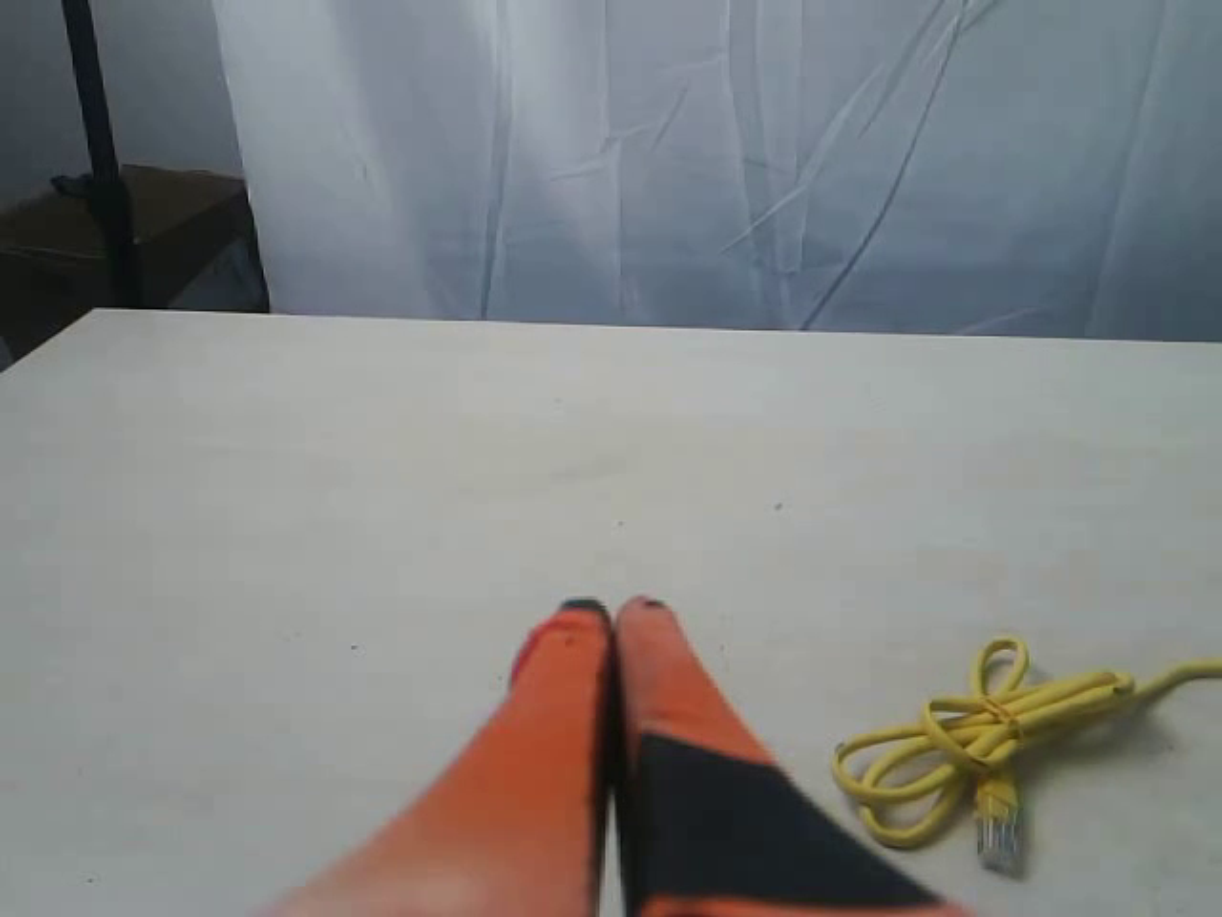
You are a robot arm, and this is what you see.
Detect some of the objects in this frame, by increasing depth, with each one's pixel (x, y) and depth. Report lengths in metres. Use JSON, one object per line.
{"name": "yellow ethernet cable", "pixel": [976, 738], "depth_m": 0.329}
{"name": "white plastic sheet", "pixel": [1018, 167], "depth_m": 0.781}
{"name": "black pole", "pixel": [107, 199], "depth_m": 0.806}
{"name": "brown cardboard box", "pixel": [52, 262], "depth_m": 0.832}

